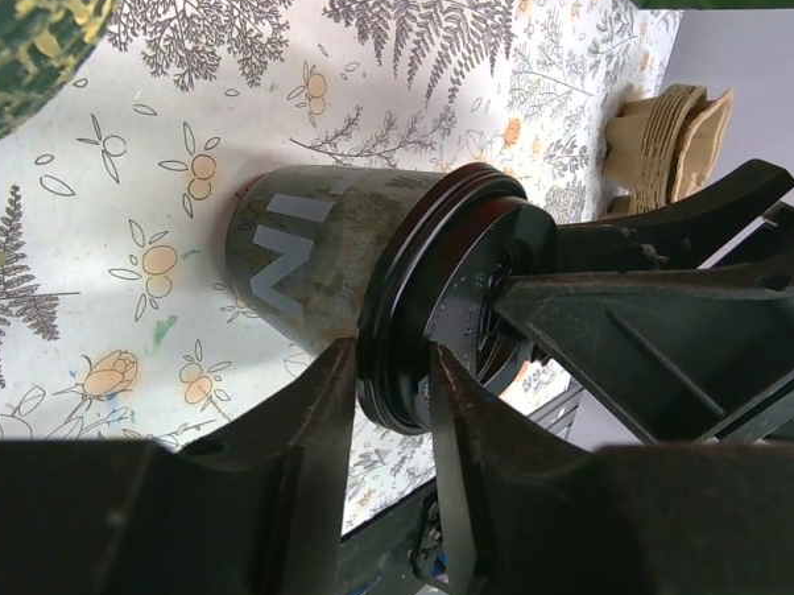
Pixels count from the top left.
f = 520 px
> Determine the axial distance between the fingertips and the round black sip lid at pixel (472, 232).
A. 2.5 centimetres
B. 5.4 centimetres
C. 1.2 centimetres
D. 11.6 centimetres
A. 2.5 centimetres
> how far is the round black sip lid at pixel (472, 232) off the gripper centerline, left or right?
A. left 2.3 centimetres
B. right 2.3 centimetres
B. right 2.3 centimetres
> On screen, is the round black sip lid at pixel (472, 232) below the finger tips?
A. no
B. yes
A. no
